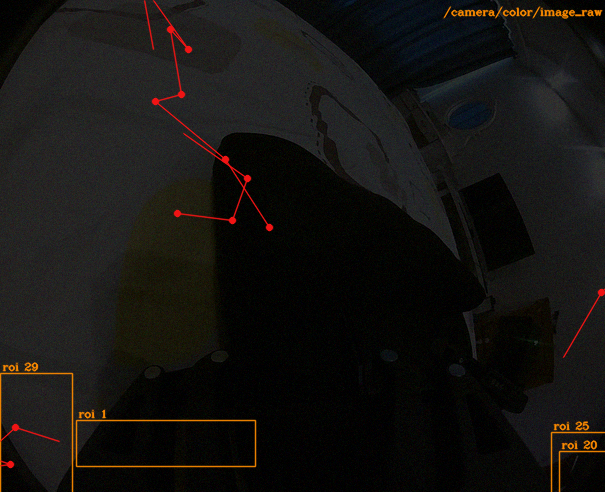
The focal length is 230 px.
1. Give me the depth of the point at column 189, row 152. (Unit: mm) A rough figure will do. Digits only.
124
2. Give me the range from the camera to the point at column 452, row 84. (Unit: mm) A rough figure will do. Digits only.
2129
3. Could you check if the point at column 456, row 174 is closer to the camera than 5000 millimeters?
yes
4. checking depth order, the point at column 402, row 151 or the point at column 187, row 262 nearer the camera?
point at column 187, row 262
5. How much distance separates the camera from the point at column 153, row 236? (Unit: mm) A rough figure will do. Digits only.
96
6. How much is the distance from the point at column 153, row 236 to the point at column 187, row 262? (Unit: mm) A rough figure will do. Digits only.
22
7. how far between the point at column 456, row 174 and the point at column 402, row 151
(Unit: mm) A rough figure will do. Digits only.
2006
